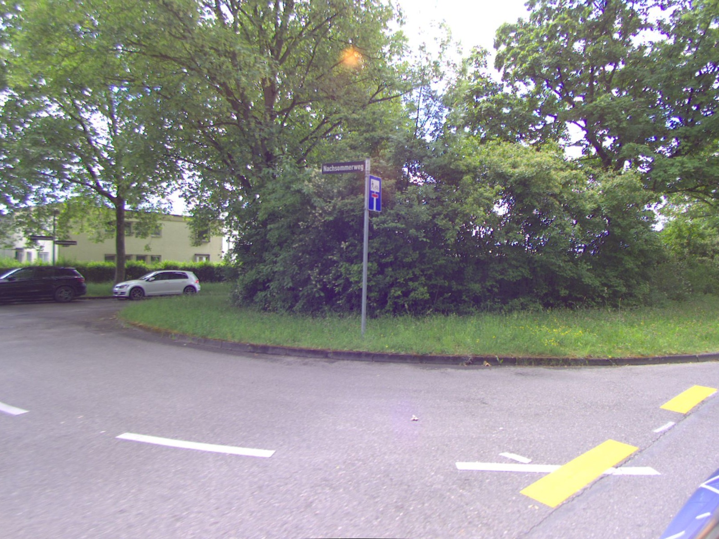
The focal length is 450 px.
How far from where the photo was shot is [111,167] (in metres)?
15.8

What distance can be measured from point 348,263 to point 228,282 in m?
7.09

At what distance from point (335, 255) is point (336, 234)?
0.55 m

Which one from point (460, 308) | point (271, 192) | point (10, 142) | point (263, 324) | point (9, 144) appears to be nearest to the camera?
point (263, 324)

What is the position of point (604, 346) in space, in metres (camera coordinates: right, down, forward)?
(4.08, 1.23, 7.49)

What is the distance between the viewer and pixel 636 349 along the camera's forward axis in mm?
7471

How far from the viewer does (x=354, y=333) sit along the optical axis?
27.1ft

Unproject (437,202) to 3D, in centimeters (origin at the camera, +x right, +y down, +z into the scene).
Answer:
(177, -146, 1015)

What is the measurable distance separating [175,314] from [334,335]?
5.04 metres

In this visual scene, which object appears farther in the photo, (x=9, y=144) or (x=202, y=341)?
(x=9, y=144)

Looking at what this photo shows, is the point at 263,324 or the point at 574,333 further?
the point at 263,324

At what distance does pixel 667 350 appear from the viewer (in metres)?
7.47

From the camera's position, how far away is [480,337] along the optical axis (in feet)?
25.9

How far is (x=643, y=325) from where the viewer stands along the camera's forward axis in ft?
30.6

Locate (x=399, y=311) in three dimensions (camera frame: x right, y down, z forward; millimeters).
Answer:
(917, 927, 10199)

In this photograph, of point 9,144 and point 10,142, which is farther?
point 10,142

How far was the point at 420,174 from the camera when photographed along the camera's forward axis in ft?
37.9

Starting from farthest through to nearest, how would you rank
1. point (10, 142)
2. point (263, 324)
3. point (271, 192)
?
point (10, 142), point (271, 192), point (263, 324)

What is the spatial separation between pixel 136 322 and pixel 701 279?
20022 millimetres

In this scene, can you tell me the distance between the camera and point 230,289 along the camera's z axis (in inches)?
572

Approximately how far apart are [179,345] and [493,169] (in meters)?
7.71

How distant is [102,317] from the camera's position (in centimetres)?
1450

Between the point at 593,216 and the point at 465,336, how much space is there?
685cm
